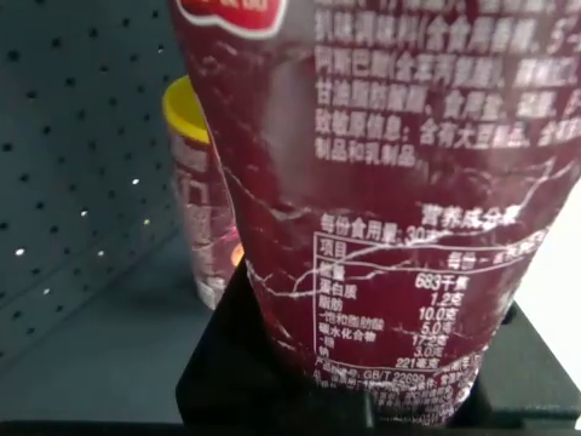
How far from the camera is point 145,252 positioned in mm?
372

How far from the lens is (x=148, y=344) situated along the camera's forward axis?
1.013 ft

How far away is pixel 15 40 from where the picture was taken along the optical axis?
229 mm

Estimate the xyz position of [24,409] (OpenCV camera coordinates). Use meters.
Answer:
(-0.171, 0.124, 0.267)

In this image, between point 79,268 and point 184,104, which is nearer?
point 184,104

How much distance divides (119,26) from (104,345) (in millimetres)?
226

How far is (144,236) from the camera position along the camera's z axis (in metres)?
0.366

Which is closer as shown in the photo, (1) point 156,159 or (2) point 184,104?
(2) point 184,104

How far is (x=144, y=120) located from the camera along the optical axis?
0.320m

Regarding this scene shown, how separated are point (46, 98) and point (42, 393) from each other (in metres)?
0.192

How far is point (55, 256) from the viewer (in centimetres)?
29.5

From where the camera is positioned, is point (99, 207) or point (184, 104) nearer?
point (184, 104)

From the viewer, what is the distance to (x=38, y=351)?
0.966 feet

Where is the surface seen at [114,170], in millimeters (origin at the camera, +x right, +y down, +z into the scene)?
(-133, -36, 313)

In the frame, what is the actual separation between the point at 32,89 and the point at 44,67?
0.015 m

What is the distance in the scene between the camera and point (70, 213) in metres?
0.294

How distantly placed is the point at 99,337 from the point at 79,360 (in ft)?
0.068

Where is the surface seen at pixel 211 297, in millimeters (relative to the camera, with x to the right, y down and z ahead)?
(-64, 66, 332)

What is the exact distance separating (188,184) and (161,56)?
121 millimetres

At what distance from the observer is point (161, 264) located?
36.5 cm

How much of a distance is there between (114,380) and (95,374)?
1.5 cm
